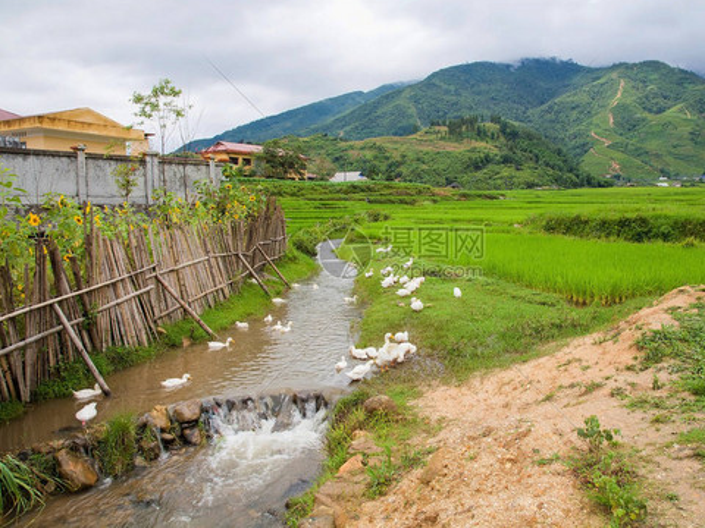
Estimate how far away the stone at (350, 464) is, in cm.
439.5
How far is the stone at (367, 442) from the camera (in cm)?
478.9
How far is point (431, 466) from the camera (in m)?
3.770
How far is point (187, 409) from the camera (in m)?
5.578
